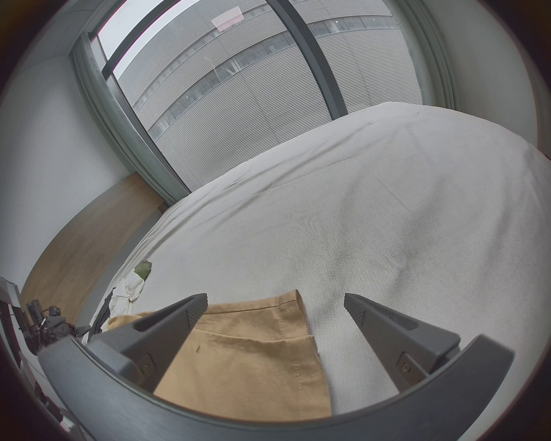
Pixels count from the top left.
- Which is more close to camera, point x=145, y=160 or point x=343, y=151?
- Point x=343, y=151.
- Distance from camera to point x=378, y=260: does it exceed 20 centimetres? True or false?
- False.
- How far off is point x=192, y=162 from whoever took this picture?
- Roughly 111.2 centimetres.
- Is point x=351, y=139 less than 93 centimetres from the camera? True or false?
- True.
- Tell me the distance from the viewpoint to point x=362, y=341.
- Roughly 8.2 centimetres.
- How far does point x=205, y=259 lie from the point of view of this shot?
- Roughly 27.7 centimetres.
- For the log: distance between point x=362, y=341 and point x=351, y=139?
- Roughly 48.7 centimetres.
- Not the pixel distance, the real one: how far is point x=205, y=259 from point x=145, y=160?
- Roughly 125.2 centimetres.
